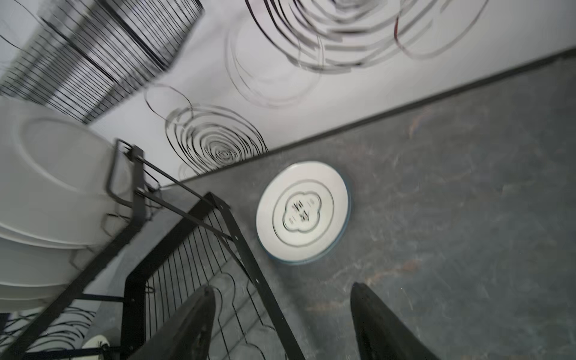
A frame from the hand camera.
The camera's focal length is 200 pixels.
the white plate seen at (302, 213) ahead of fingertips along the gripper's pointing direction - 10.5 inches
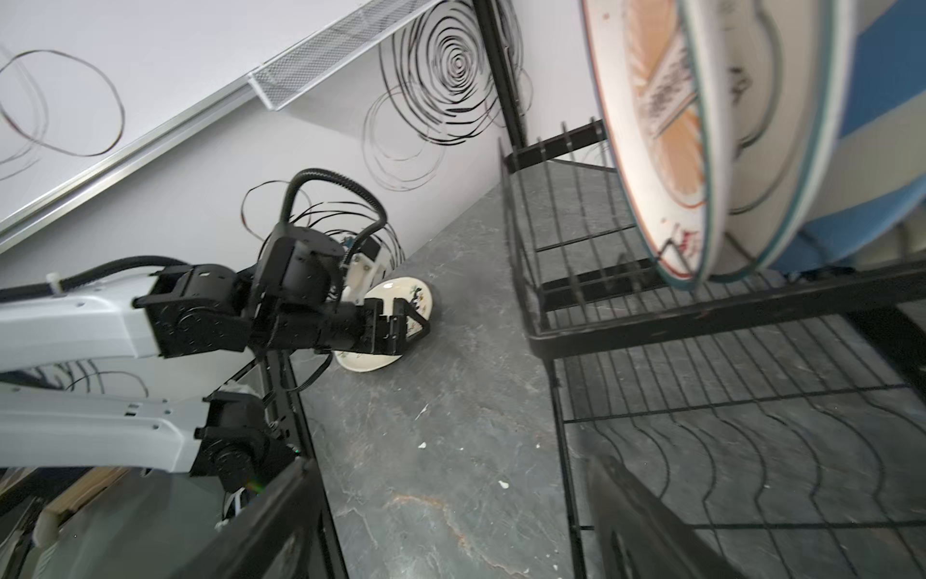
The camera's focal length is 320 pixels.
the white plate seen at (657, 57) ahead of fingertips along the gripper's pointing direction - 5.6 inches
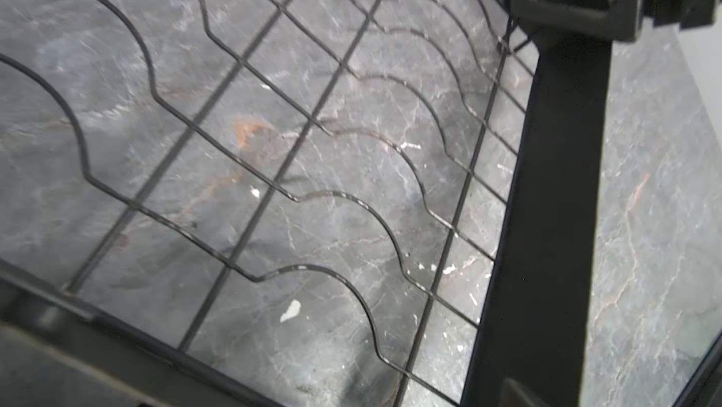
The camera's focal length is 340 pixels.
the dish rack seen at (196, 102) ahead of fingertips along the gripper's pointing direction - 3.5 inches
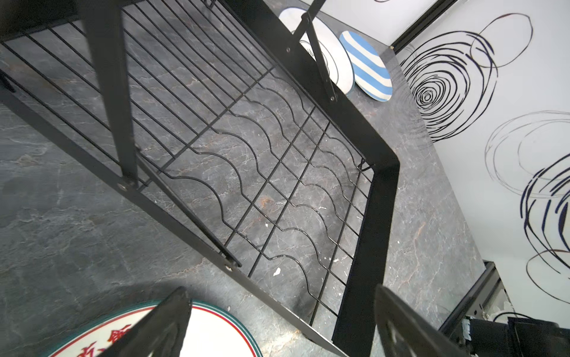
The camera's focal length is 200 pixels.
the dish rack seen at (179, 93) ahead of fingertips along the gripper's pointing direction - 7.5 inches
